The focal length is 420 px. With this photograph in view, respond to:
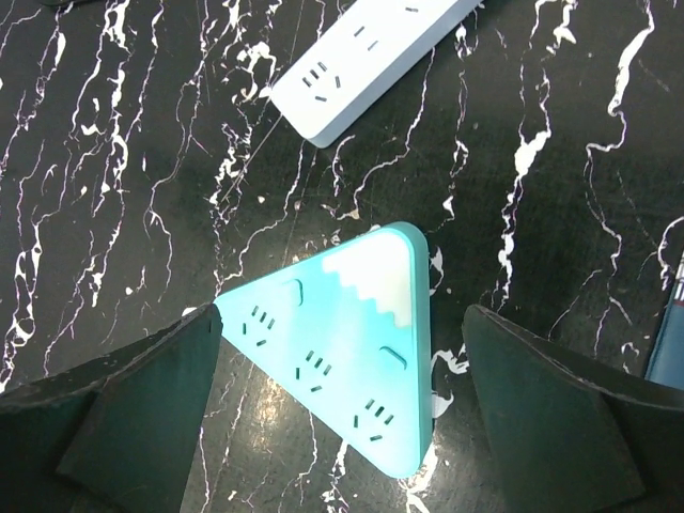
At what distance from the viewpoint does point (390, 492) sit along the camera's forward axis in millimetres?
254

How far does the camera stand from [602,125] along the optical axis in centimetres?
22.9

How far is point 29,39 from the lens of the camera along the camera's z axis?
34.8 cm

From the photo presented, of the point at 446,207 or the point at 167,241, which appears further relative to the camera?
the point at 167,241

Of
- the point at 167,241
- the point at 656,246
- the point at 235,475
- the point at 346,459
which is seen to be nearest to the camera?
the point at 656,246

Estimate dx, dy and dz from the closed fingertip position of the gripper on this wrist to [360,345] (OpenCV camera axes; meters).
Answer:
(0.009, 0.025, 0.072)

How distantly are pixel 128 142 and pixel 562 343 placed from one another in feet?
1.076

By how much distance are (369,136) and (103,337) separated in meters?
0.248

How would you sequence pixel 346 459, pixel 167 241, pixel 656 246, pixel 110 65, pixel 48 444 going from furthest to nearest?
1. pixel 110 65
2. pixel 167 241
3. pixel 346 459
4. pixel 656 246
5. pixel 48 444

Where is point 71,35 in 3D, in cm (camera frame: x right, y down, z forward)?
(-22.3, -18.3, 33.6)

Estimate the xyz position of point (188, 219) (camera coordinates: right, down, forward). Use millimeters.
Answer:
(-113, -30, 299)

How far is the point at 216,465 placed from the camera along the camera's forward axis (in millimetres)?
287

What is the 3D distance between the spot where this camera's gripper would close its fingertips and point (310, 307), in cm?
8.3

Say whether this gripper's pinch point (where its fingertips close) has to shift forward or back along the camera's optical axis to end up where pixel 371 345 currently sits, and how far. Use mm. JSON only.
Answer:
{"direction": "forward", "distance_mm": 69}

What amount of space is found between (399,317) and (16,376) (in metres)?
0.330

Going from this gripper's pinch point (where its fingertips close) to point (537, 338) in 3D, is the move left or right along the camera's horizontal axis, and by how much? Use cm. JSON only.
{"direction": "right", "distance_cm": 5.0}

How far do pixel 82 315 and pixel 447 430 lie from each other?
281 mm

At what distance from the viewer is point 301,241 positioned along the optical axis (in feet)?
0.903

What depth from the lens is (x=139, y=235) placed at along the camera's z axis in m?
0.311

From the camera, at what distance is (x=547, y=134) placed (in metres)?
0.237

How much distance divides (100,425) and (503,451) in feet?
0.315

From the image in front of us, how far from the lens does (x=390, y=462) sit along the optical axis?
0.733 ft

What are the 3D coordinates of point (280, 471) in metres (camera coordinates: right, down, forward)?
(-0.043, 0.139, 0.274)

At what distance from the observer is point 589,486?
7.3 centimetres

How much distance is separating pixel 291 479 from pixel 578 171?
25.7 cm

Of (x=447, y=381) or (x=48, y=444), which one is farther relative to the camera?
(x=447, y=381)

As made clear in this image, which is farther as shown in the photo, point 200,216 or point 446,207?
point 200,216
